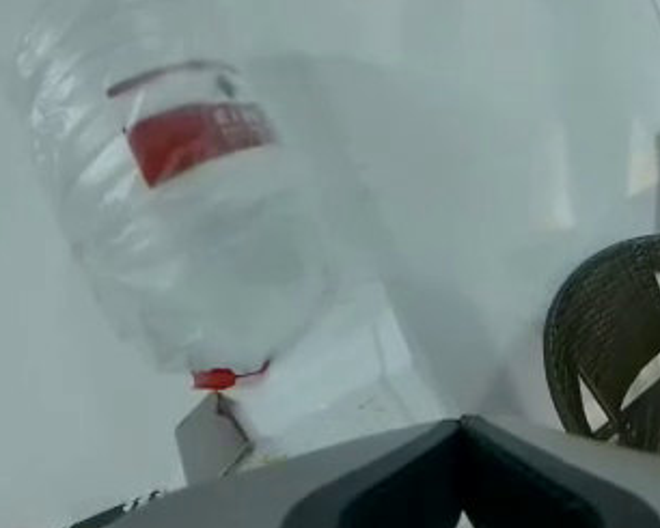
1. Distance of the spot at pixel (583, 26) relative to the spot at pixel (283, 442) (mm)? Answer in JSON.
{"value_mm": 867}
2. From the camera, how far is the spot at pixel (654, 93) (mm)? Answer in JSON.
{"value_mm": 440}
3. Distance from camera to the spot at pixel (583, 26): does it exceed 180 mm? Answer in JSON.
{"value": true}
